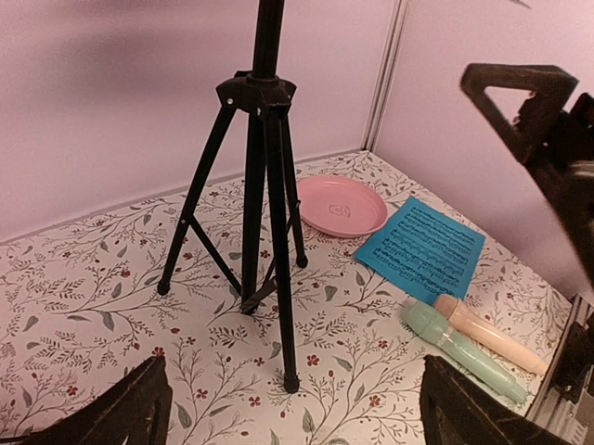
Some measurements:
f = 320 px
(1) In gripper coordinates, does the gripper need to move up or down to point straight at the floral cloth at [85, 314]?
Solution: Down.
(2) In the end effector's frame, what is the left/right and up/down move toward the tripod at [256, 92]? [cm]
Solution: 2.9cm to the left, then 7.6cm up.
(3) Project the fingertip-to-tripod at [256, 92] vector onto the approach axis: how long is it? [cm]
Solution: ~17.9cm.
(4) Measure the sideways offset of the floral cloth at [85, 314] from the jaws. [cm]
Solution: 29.5cm to the left.
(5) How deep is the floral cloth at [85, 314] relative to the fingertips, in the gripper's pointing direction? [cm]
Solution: ~20.9cm.
